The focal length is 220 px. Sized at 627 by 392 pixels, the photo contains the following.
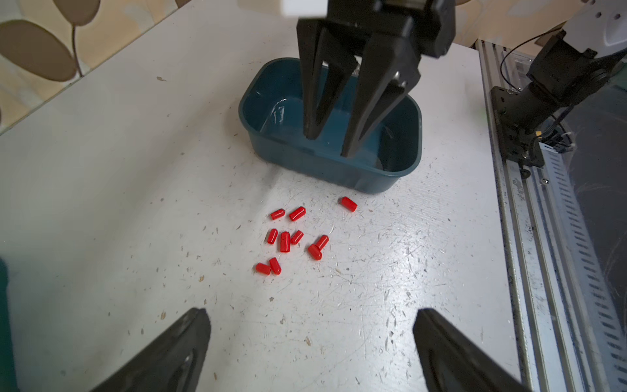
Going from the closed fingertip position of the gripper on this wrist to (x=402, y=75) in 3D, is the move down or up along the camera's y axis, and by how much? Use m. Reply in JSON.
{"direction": "up", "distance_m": 0.129}

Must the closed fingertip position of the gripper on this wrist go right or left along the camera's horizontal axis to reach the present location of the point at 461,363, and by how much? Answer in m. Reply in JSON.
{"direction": "right", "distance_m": 0.045}

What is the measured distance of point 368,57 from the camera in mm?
138

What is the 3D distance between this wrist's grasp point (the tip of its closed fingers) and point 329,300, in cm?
16.5

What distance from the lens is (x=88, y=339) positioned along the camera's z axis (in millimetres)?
206

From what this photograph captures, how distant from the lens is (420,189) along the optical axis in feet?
1.098

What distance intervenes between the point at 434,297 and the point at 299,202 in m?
0.198

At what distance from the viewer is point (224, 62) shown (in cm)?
42.2

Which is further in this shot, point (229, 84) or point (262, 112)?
point (229, 84)

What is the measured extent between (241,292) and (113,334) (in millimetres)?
120

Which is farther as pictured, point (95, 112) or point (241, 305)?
point (95, 112)

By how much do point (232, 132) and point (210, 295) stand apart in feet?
0.721

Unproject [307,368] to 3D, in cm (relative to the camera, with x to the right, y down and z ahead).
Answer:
(-0.5, 16.2, 21.5)

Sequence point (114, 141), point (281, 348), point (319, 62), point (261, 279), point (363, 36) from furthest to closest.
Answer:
point (114, 141)
point (261, 279)
point (281, 348)
point (319, 62)
point (363, 36)

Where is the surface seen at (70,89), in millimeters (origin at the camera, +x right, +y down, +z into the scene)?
(-384, -153, 346)

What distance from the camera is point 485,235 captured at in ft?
1.023

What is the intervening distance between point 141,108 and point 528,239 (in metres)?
0.609

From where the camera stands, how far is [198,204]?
0.281 metres

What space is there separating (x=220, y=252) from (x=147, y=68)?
355mm

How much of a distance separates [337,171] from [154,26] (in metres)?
0.518

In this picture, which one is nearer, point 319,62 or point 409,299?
point 319,62

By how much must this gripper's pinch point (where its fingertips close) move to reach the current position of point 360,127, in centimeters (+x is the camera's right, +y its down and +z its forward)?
(3.5, -9.5, 6.4)

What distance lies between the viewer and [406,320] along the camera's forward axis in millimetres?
247

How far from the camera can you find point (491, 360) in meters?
0.065

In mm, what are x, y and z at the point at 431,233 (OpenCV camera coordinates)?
(164, 52, 302)

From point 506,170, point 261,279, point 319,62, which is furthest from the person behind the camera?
point 506,170

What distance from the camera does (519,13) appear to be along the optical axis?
0.547m
